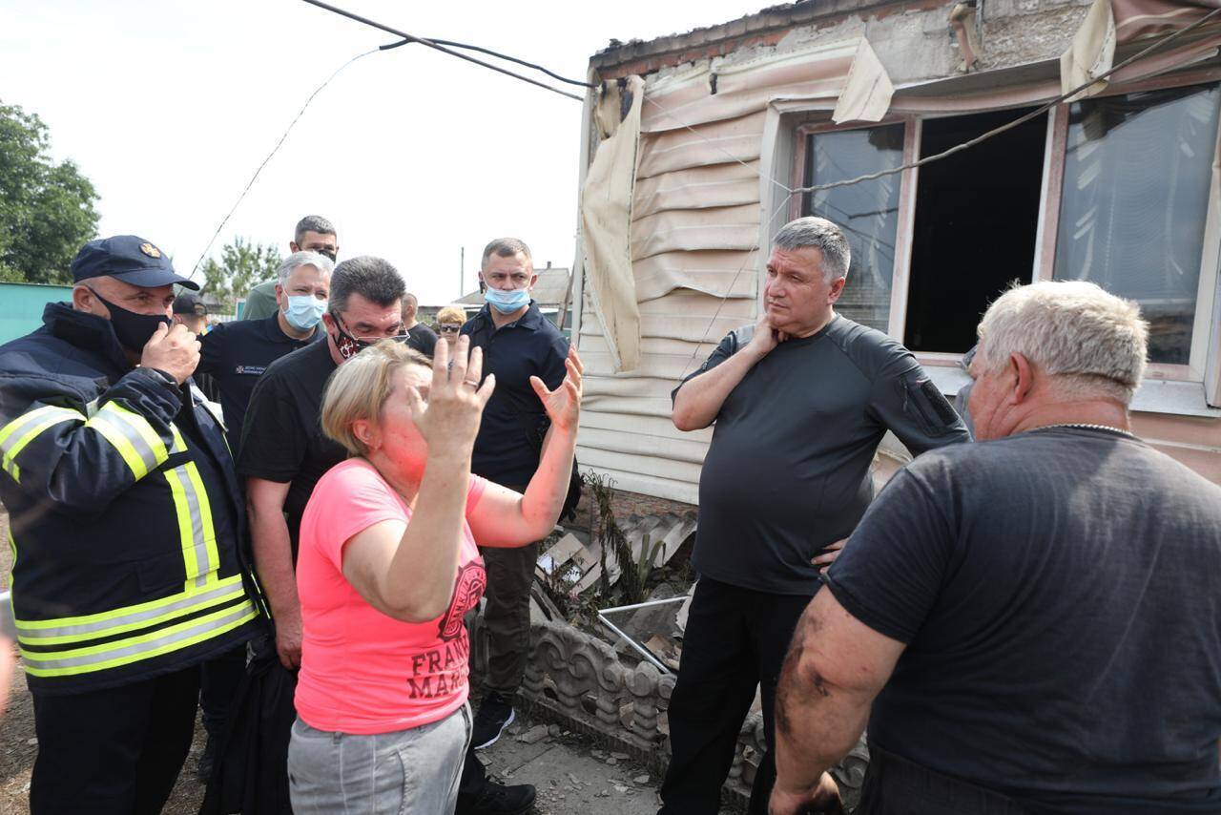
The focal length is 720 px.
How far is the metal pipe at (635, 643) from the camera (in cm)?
341.6
